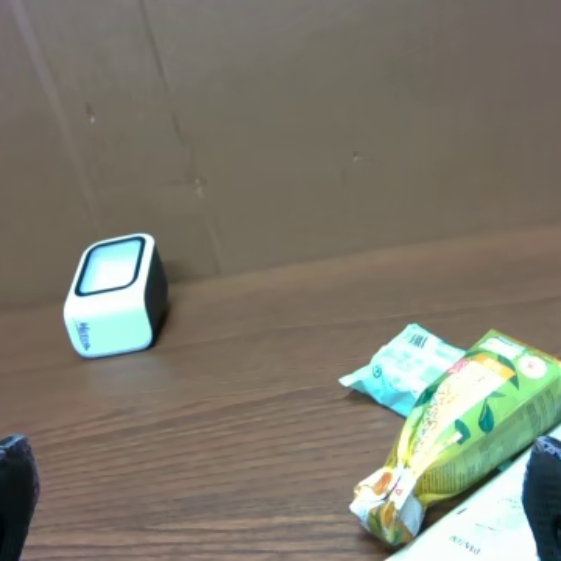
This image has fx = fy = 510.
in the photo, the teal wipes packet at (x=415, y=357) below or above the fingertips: above
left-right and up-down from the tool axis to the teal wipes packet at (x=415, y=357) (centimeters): right: 10 and down: 14
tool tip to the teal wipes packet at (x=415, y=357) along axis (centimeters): 25
